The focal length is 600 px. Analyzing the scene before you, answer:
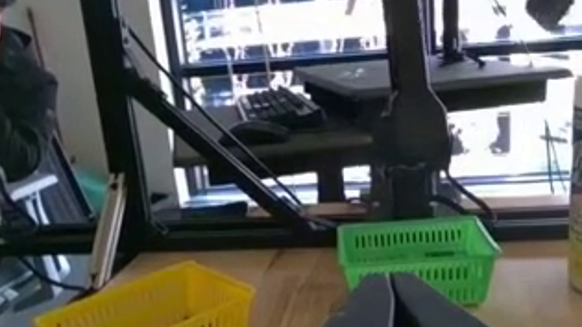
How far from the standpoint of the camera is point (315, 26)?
3.406m

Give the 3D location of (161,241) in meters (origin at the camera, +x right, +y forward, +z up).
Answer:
(-0.166, 0.793, -0.102)

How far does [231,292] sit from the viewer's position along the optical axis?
0.535 metres

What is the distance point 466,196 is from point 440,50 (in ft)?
2.800

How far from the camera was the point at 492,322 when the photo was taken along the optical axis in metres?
0.524

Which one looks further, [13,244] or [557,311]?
[13,244]

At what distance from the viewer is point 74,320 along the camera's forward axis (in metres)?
0.514

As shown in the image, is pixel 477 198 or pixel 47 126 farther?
pixel 47 126

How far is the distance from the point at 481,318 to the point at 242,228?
1.191 ft

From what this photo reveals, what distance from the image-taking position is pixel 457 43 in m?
1.549

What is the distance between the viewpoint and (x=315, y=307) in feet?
1.945

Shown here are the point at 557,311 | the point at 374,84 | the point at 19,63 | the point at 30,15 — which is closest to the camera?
the point at 557,311

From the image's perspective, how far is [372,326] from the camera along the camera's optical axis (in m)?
0.078

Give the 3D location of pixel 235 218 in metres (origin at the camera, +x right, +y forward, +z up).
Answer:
(-0.075, 0.836, -0.077)

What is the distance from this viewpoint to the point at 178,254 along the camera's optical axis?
780 millimetres

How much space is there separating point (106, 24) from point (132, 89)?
0.260 feet

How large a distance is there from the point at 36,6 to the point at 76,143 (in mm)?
770

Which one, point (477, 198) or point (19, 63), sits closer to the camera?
point (477, 198)

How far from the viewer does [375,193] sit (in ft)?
2.548

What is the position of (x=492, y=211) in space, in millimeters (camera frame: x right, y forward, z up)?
(262, 755, -62)

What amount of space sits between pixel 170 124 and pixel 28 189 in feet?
3.066

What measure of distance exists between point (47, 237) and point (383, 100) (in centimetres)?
57.0

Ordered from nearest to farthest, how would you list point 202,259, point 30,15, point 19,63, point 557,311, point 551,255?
point 557,311
point 551,255
point 202,259
point 19,63
point 30,15
